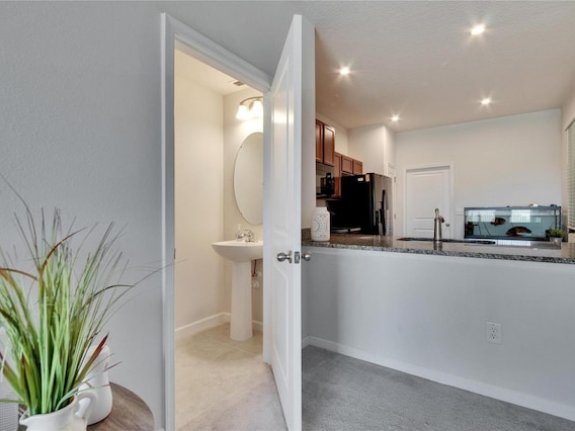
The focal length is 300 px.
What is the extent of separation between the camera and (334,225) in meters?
4.56

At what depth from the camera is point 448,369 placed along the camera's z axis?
1.88 metres

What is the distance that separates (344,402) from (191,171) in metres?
2.26

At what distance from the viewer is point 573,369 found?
4.97 feet

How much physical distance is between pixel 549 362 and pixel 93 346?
2.23m

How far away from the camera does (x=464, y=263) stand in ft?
6.00

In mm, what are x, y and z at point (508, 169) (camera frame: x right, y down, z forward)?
(3582, -743, 4685)

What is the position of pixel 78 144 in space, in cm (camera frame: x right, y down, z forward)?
(-79, -27, 119)

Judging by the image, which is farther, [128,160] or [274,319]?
[274,319]

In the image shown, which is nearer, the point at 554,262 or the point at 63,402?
the point at 63,402

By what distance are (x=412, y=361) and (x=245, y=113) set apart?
2508 mm

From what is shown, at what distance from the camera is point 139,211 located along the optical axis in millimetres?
1381

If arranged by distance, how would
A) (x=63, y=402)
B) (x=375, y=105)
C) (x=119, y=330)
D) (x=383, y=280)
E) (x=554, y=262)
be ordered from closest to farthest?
1. (x=63, y=402)
2. (x=119, y=330)
3. (x=554, y=262)
4. (x=383, y=280)
5. (x=375, y=105)

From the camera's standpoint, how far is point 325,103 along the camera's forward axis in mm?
4338

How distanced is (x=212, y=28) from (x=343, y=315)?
6.95 feet

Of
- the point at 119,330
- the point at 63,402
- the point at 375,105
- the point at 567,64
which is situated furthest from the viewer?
the point at 375,105

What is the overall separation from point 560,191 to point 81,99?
5.77 meters

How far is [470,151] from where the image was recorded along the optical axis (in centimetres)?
500

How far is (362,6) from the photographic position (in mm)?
2287

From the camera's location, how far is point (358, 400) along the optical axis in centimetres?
174

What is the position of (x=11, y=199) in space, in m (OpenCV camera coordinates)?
(-0.91, -0.05, 1.04)

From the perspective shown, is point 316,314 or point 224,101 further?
point 224,101

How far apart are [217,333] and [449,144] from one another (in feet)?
15.9
